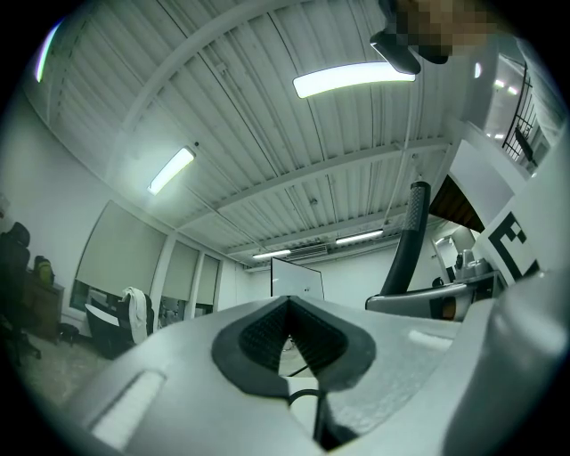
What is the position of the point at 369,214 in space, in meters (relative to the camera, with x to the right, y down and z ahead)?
(1.878, -0.315, 2.763)

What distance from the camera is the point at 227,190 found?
6.711 ft

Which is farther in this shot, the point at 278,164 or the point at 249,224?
the point at 249,224

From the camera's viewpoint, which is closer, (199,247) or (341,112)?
(341,112)

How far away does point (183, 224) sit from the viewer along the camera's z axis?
8.185ft

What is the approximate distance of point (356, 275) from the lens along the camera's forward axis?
11.341ft

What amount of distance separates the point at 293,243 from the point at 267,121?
3.018 meters

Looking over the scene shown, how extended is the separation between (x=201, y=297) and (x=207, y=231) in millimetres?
1759

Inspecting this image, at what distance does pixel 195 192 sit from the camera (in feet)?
6.347

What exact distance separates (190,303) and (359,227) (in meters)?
4.530

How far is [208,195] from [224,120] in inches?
51.36

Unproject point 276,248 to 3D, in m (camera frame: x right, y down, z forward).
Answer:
(-0.282, 0.601, 3.810)

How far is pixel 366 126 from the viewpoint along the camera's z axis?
4.093ft

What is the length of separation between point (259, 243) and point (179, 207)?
2.053 metres

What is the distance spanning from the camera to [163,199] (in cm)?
202.3

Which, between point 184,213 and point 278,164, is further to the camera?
point 184,213

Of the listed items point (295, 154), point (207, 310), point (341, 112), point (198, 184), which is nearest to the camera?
point (341, 112)

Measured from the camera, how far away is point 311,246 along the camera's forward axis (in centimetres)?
379.7

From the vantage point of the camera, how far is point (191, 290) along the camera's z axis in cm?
268.1

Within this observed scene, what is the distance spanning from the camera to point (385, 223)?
101.18 inches

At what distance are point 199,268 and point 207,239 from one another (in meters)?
0.815

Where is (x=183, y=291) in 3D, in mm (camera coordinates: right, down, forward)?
(-2394, 1491, 2520)

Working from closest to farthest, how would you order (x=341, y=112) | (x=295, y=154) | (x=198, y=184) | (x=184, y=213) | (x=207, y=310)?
(x=341, y=112)
(x=295, y=154)
(x=198, y=184)
(x=184, y=213)
(x=207, y=310)
